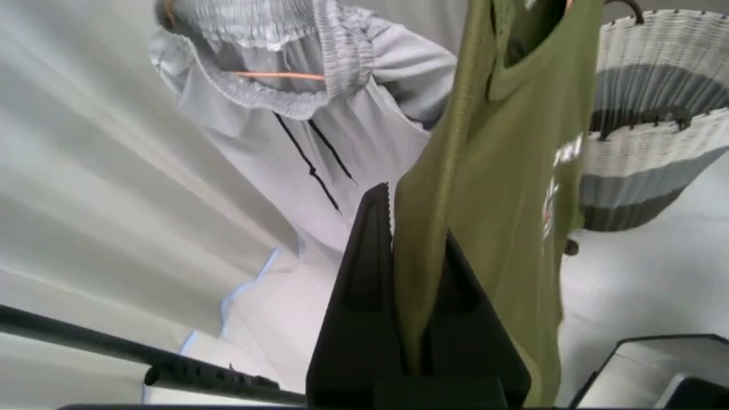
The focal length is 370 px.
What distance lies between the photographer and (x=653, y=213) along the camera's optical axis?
984mm

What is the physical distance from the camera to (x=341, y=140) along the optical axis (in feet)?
1.40

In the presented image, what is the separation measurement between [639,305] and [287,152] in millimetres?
980

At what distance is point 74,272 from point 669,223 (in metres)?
1.59

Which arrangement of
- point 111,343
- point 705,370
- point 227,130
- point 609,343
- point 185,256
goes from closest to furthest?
1. point 111,343
2. point 227,130
3. point 705,370
4. point 609,343
5. point 185,256

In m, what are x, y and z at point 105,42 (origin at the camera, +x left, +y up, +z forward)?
(0.553, 0.354, 0.789)

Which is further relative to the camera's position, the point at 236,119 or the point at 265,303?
the point at 265,303

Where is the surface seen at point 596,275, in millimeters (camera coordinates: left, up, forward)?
(-648, -189, 1014)

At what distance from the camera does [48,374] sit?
41.64 inches

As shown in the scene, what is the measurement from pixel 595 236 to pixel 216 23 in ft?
3.66

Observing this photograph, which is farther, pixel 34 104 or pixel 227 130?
pixel 34 104

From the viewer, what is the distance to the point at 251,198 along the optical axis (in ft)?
3.99

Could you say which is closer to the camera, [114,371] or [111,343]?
[111,343]

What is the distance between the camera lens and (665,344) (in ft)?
2.23

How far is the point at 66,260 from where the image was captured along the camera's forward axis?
92.5 cm

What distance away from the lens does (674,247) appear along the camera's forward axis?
3.204ft

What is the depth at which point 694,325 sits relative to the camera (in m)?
0.88

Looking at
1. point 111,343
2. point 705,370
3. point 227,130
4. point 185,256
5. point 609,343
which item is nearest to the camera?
point 111,343

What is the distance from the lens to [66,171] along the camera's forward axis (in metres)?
0.85

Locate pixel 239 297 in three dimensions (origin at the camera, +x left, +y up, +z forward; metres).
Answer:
(0.470, -0.352, 1.425)

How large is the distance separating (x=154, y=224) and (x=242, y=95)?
858mm

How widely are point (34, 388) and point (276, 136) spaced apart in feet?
3.74

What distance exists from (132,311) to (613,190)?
1335 millimetres
